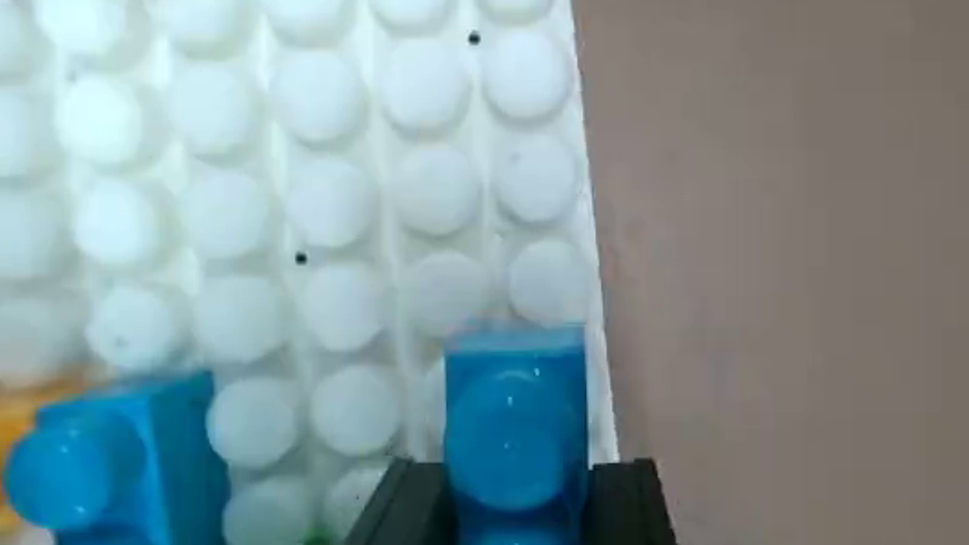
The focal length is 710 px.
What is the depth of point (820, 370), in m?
0.25
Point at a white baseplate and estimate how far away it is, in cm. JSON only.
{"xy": [294, 164], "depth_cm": 21.5}
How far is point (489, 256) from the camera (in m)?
0.22
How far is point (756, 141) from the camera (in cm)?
24.8
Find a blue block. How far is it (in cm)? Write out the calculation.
Position in the image: (115, 471)
Edges: (31, 521), (229, 489)
Span in pixels = √((229 − 31)² + (521 − 489)²) = 201 px
Real span ≈ 5.3 cm
Distance from the camera = focal length × real span ÷ span in pixels = 710 × 5.3 ÷ 201 = 18.7 cm
